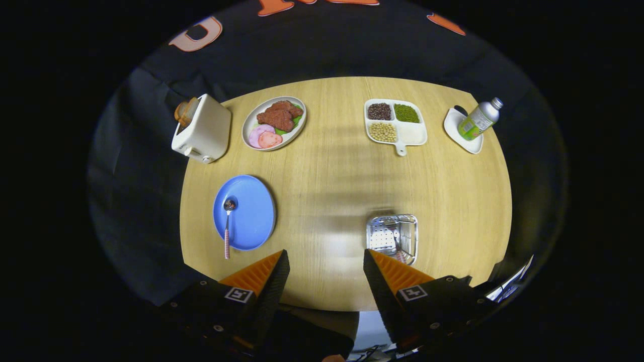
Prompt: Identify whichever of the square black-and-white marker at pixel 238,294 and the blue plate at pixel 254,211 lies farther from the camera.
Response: the blue plate

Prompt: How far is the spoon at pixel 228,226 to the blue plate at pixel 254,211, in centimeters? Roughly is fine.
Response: around 9 cm

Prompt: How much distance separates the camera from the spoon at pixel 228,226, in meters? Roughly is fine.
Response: around 0.35 m

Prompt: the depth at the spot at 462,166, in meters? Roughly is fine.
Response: around 0.31 m

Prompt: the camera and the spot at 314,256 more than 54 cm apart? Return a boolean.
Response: false

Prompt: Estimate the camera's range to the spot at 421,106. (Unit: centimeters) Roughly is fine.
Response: around 36 cm

